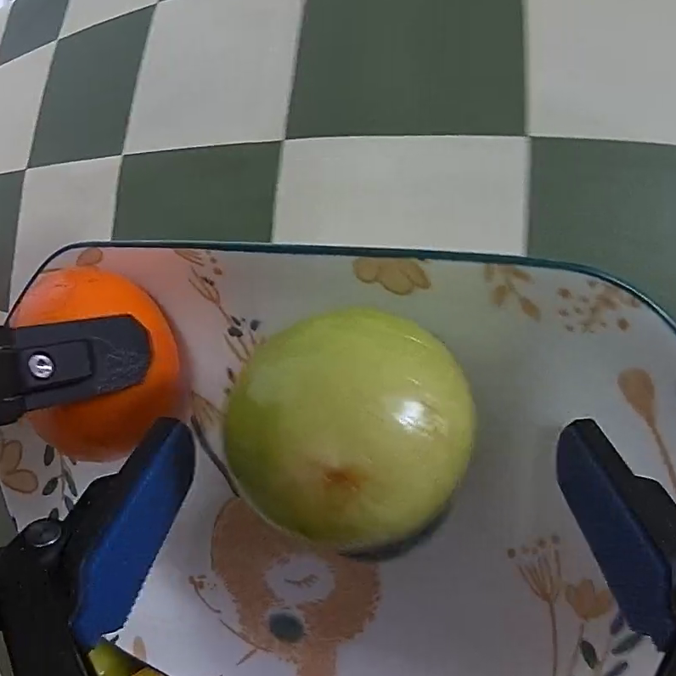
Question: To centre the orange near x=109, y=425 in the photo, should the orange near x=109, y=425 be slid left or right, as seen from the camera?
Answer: Right

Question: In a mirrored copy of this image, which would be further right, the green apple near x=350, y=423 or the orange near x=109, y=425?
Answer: The orange

